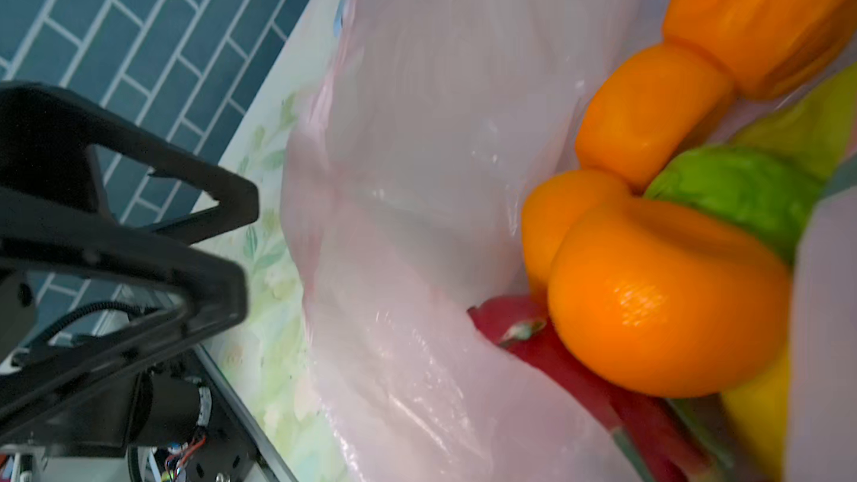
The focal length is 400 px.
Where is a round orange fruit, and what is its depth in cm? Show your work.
Pixel: (670, 290)
Edges: (634, 390), (704, 214)
Span in the image = sqrt((704 - 634)^2 + (390 - 214)^2) = 189 px
Physical span: about 6.6 cm
Distance from the camera = focal length * physical span / span in the image = 400 * 6.6 / 189 = 14.0 cm
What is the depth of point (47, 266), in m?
0.081
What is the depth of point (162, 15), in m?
0.511
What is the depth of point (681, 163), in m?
0.185
